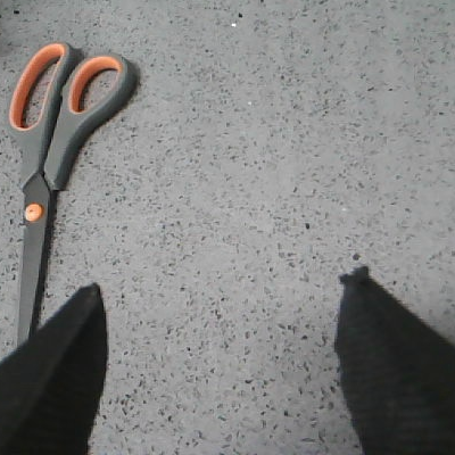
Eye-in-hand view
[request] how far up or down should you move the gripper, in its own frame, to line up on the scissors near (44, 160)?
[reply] Down 37 mm
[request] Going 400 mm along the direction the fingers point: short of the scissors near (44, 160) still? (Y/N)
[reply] N
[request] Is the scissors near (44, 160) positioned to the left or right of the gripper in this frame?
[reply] Left!
